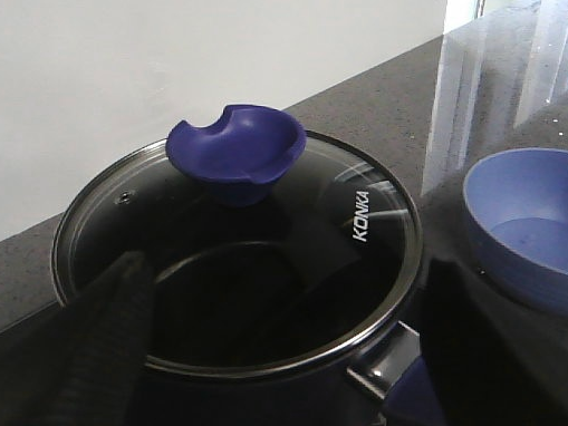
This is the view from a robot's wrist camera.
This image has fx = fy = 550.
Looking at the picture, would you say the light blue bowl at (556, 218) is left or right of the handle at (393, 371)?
right
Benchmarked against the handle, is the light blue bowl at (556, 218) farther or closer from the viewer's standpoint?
farther
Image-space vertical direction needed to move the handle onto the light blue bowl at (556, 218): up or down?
up
